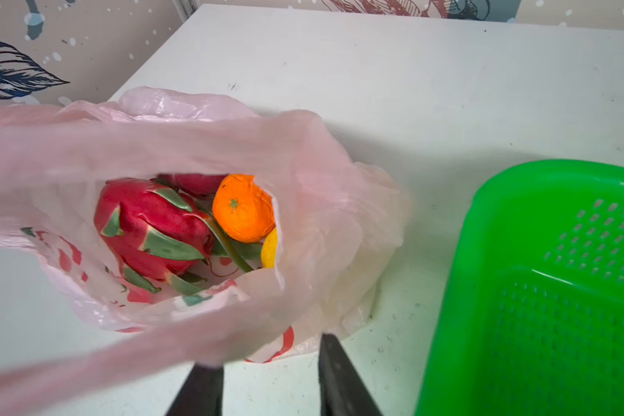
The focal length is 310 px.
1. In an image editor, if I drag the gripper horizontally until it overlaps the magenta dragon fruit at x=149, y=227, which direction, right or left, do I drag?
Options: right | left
left
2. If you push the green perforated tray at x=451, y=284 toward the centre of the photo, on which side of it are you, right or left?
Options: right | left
right
